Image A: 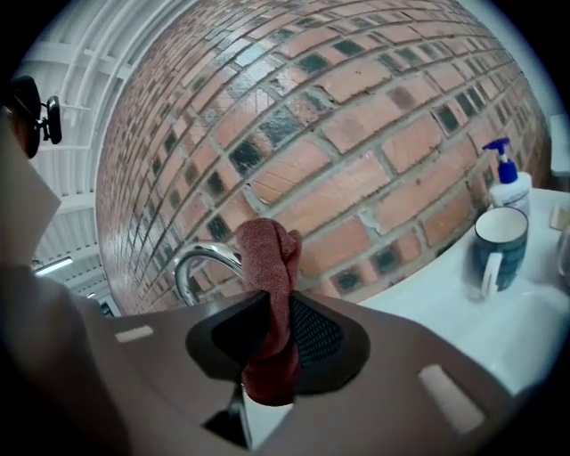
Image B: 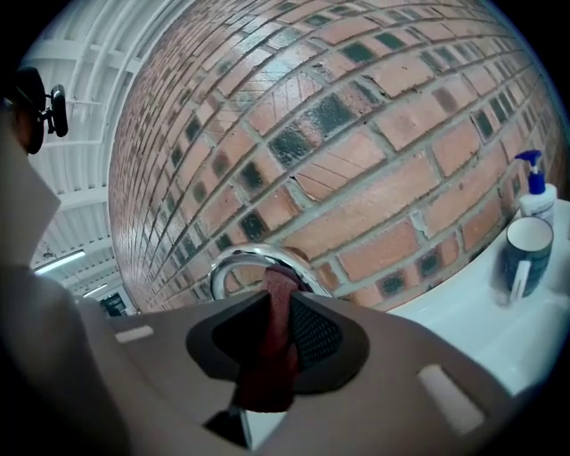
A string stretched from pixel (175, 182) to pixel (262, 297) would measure 0.337 m.
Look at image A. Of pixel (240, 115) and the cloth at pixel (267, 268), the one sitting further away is pixel (240, 115).
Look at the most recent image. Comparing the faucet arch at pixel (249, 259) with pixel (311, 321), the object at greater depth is the faucet arch at pixel (249, 259).
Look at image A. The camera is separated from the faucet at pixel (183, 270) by 0.147 m.
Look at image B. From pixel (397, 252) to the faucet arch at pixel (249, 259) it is 0.188 m.
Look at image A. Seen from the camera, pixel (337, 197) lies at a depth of 0.167 m.
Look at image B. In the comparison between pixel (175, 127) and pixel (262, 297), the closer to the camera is pixel (262, 297).
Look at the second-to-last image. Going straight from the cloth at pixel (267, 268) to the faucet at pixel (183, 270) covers 0.129 m.
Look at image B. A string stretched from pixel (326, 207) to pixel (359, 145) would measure 0.089 m.
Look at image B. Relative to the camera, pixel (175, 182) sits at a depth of 0.262 m.
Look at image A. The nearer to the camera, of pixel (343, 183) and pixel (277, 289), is pixel (277, 289).
